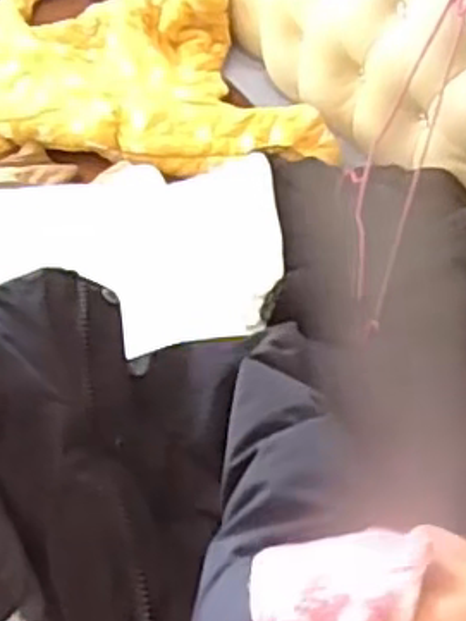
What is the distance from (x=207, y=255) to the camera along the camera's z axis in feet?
3.592

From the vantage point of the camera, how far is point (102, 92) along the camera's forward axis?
1417mm

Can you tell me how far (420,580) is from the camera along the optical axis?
1.004 feet

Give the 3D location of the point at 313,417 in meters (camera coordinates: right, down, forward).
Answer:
(0.046, 0.060, 0.547)

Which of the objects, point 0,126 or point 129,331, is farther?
point 0,126

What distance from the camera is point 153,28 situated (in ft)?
4.971

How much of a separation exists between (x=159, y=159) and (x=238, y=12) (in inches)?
11.52

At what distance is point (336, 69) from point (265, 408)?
84.3 cm

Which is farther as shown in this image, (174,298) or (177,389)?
(174,298)

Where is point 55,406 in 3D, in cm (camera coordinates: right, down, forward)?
(-11.0, 6.0, 60.3)

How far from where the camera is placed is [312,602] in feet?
1.038

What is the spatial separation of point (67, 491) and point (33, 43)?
1069mm

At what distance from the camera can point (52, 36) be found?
4.999 ft

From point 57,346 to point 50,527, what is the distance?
0.119m

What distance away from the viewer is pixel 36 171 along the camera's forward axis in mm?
1337

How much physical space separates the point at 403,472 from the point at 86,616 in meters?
0.482

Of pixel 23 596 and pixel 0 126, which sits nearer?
pixel 23 596

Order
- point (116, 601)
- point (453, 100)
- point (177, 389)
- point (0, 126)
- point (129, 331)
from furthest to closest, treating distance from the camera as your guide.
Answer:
point (0, 126), point (453, 100), point (129, 331), point (177, 389), point (116, 601)

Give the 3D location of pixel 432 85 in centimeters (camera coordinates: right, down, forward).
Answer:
(22.7, -25.5, 112.4)

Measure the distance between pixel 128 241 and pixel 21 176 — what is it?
0.279 meters

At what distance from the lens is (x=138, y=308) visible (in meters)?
1.030

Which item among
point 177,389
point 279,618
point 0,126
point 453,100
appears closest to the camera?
point 279,618

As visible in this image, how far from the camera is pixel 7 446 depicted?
58.6 centimetres
